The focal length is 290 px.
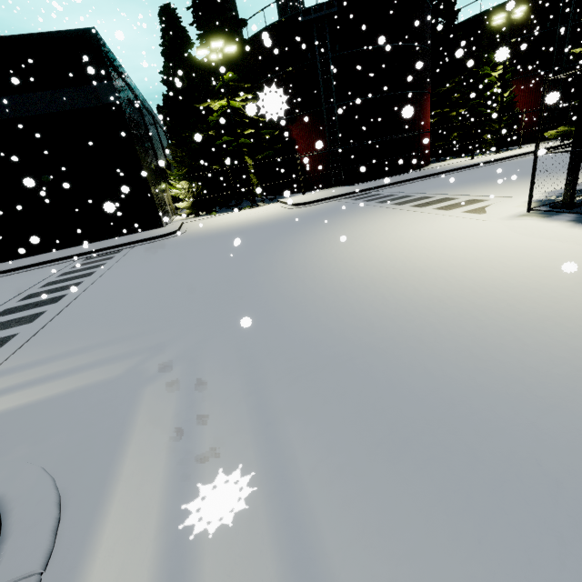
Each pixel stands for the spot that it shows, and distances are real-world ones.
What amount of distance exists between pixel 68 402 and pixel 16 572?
225 cm

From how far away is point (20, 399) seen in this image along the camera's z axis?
4363 mm

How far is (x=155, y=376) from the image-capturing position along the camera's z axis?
4.26m

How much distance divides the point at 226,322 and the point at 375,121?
78.7 ft

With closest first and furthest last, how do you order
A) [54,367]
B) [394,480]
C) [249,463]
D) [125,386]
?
[394,480] → [249,463] → [125,386] → [54,367]

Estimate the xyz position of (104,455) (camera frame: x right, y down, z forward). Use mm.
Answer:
(-1998, 1755, 3111)

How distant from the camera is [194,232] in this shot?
668 inches

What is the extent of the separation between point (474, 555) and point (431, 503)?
0.34m

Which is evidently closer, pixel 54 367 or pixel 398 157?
pixel 54 367

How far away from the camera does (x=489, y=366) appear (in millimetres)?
3252

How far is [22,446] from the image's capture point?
343cm

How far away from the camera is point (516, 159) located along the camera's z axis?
20547mm

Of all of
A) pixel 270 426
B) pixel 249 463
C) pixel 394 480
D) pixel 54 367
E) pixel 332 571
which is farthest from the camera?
pixel 54 367

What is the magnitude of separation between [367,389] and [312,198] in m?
17.6

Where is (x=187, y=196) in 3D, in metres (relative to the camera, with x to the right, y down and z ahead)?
(-9.26, -8.44, 26.11)

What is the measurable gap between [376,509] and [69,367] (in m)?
5.25

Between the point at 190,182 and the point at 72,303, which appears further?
the point at 190,182

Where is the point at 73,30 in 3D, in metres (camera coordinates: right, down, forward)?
(-11.64, -13.92, 15.55)

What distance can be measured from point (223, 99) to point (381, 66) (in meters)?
12.2

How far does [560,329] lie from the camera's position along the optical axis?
3572 mm

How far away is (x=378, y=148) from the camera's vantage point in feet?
78.7

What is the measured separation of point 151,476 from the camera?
9.04 feet

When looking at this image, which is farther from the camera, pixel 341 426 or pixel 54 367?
pixel 54 367
